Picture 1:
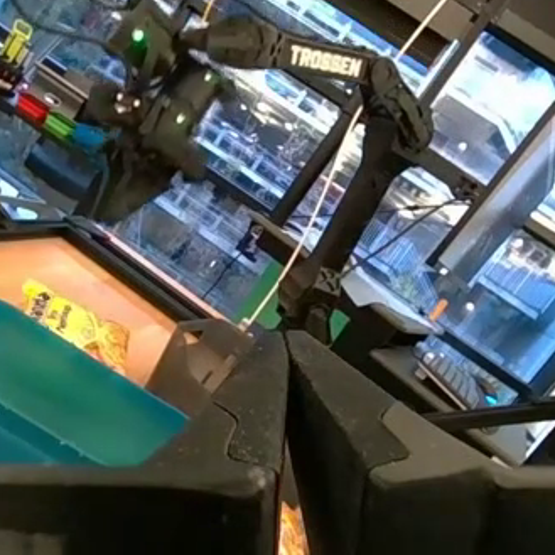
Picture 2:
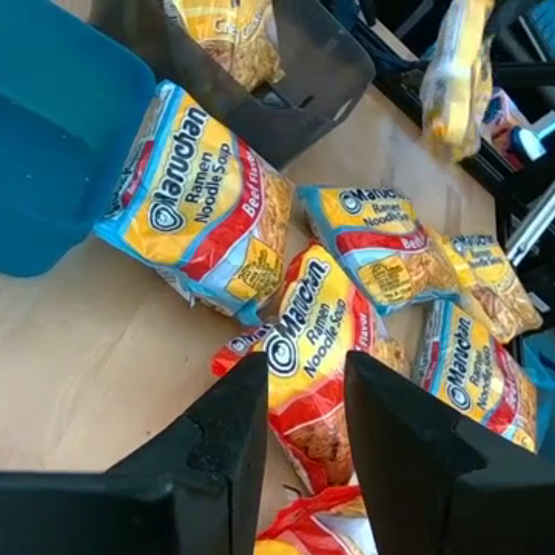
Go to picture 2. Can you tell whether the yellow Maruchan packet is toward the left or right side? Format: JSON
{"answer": "right"}

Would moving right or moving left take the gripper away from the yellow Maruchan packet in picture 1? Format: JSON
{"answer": "right"}

